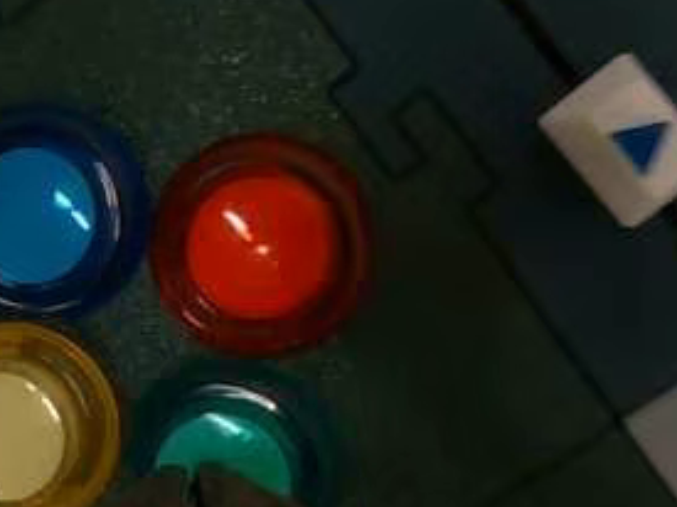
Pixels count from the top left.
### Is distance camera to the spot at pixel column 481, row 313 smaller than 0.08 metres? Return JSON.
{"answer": false}

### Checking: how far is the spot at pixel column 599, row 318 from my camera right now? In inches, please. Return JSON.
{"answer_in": 6.1}

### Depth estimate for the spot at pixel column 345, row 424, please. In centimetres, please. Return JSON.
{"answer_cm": 15.5}

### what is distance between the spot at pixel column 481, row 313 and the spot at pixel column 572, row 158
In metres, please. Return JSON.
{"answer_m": 0.024}

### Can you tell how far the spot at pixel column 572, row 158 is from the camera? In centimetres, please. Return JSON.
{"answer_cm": 14.8}

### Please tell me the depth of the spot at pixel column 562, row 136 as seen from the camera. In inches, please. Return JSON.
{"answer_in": 5.8}

